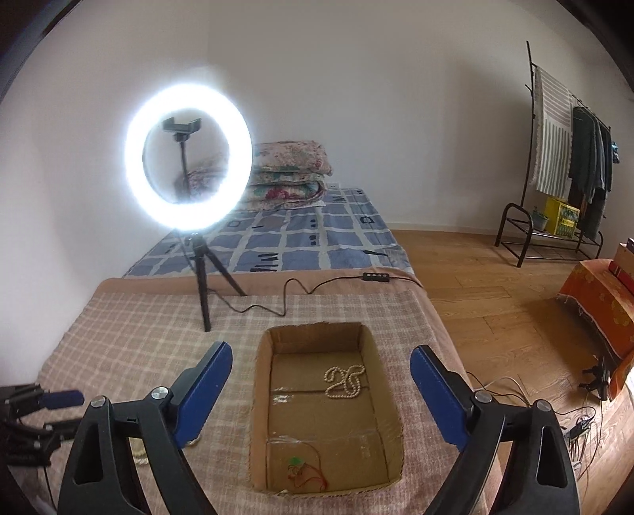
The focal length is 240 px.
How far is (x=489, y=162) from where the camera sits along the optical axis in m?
1.39

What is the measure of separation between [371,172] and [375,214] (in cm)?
60.4

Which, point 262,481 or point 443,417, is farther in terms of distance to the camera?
point 262,481

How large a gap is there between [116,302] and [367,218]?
1017 mm

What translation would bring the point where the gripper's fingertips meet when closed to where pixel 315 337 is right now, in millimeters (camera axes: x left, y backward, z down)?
(7, -270, 67)

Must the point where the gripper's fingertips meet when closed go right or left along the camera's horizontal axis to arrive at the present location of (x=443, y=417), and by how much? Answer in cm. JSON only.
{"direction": "right", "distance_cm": 4.4}

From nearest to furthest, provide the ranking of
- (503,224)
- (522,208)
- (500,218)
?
(522,208)
(503,224)
(500,218)

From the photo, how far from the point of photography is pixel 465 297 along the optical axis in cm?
105.2

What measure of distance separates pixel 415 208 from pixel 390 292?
4.354 feet

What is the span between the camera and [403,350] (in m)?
0.41

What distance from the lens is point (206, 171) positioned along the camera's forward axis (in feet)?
3.31

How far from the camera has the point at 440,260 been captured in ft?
4.43

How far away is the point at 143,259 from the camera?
31.27 inches

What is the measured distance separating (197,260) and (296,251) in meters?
0.38

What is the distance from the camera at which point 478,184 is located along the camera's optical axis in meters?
1.50

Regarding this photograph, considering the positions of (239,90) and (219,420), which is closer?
(219,420)

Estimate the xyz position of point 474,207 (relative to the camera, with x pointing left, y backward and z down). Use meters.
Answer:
(-1.241, -1.604, -0.543)

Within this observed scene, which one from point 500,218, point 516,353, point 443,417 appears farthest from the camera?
point 500,218

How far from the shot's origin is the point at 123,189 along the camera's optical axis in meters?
0.66

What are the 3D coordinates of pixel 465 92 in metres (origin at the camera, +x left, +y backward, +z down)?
(-1.033, -1.115, -1.295)

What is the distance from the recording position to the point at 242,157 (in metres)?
0.33

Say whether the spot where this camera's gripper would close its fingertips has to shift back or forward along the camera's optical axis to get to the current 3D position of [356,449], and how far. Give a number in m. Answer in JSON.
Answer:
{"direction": "forward", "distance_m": 0.132}

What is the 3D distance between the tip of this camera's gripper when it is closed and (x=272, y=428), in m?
0.25

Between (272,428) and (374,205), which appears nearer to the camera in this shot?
(272,428)

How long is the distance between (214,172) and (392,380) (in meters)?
1.12

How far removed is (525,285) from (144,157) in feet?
5.84

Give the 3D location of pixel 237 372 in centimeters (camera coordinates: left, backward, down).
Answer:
(13.9, -37.9, 16.6)
